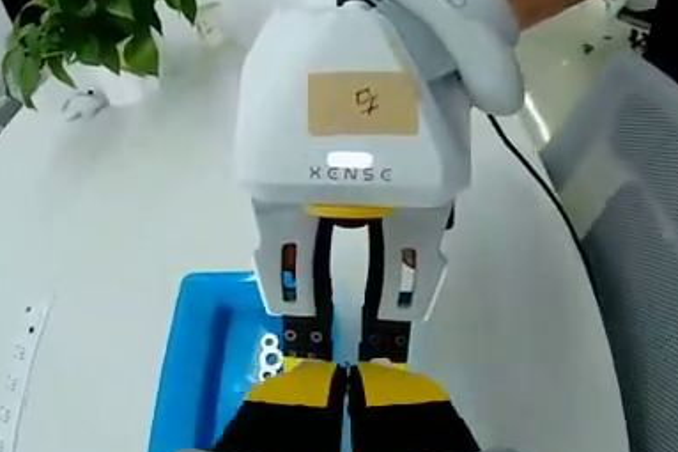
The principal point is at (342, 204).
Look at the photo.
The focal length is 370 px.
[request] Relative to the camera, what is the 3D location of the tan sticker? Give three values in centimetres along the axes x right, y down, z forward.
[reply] (0.1, -2.1, 8.5)
